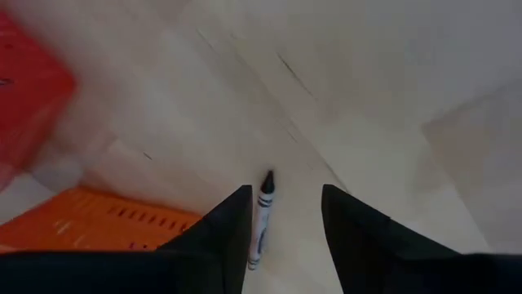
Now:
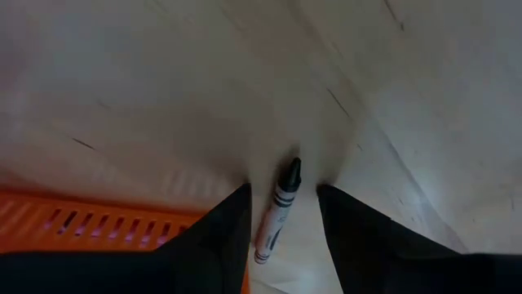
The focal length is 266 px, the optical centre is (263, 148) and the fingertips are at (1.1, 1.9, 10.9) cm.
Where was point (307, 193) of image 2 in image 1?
[282, 195]
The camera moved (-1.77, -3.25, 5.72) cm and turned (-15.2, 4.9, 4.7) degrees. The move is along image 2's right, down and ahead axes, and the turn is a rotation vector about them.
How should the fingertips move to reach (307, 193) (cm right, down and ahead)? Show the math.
Match in image 1: (282, 195)
Lens distortion: small
Without the rotation = (282, 195) rotated by (15.2, -4.9, -4.7) degrees = (260, 123)
Shift in y = 123 - 193 = -70 px
Pixels from centre = 123 - 148 = -25 px
Depth = (focal length · move down - pixels from centre · move ahead) / shift = (266 · (-3.25) - (-25) · 5.72) / (-70) = (-864.5 - (-143)) / (-70) = -721.5 / (-70) = 10.3 cm
Right of the camera = (x - centre x) · depth / focal length = (307 - 263) · 10.3 / 266 = 1.7 cm
Down from the camera = (y - centre y) · depth / focal length = (193 - 148) · 10.3 / 266 = 1.7 cm
Offset = (right, down, depth) - fingertips = (1.7, 1.7, 10.3) - (1.1, 1.9, 10.9) = (0.6, -0.2, -0.6) cm
Would closing now pinch that exact spot? yes
